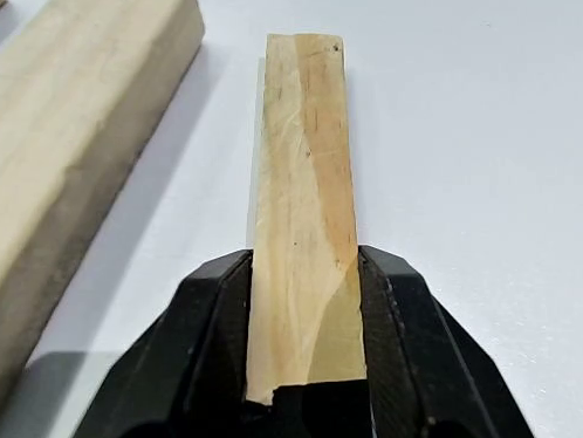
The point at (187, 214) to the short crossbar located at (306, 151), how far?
45 mm

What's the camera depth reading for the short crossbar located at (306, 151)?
113 mm

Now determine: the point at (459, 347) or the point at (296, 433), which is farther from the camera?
The point at (296, 433)

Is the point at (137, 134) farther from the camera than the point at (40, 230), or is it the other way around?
The point at (137, 134)

